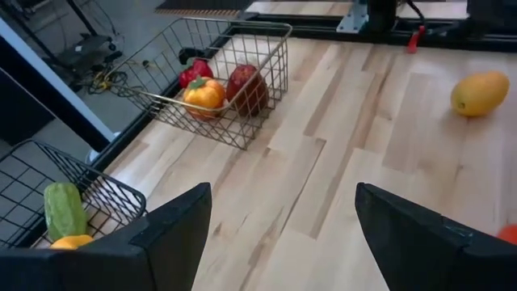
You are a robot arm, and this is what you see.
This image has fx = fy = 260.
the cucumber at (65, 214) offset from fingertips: Left: 29.8 cm, down: 16.7 cm, forward: 22.7 cm
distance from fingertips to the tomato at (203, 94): 38.9 cm
